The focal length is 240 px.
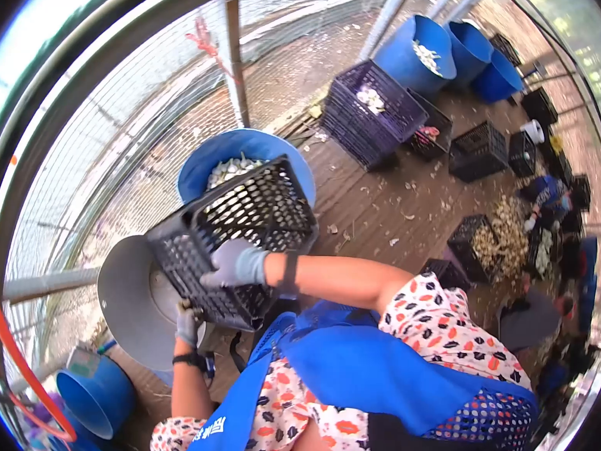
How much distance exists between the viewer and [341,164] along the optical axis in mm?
1437

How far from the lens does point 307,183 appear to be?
944 mm

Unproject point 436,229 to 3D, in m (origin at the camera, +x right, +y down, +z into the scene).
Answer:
(0.976, 0.026, 1.519)

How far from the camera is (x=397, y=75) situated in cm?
127.2

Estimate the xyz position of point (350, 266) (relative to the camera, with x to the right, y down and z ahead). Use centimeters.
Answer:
(7.5, 6.3, 35.2)

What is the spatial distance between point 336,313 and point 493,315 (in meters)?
2.284

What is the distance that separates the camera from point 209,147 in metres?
1.225

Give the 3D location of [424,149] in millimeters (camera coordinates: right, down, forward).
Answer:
(896, -561, 1507)

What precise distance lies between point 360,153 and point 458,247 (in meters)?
1.014

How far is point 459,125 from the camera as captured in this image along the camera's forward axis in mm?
1729

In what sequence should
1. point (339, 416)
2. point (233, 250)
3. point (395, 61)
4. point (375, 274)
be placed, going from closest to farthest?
point (339, 416) → point (375, 274) → point (233, 250) → point (395, 61)

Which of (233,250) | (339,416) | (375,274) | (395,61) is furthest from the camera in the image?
(395,61)

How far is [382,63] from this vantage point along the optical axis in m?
1.403

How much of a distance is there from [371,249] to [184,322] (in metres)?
1.178

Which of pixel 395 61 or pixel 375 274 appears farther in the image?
pixel 395 61

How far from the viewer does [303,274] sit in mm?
371

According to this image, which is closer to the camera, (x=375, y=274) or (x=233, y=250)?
(x=375, y=274)

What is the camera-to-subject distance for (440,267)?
4.588 feet

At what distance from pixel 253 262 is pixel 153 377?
174.3 centimetres

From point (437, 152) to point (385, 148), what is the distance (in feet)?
2.421

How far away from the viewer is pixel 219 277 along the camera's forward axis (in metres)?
0.402

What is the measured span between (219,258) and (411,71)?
1.597 m

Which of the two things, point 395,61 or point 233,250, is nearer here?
point 233,250
